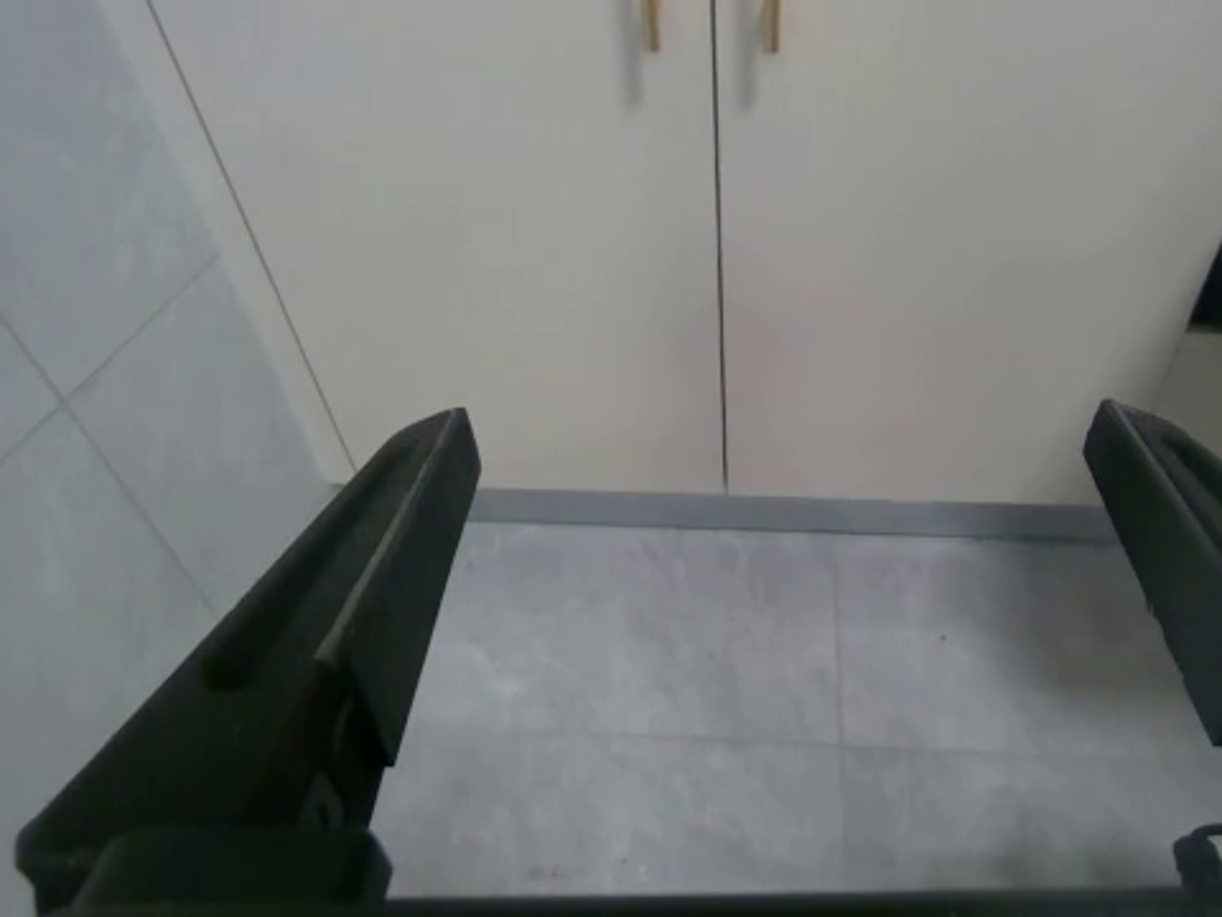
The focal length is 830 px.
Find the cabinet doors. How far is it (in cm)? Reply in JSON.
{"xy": [678, 230], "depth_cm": 70.8}
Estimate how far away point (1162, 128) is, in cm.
61.9
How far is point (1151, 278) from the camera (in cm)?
70.8
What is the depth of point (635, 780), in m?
0.798
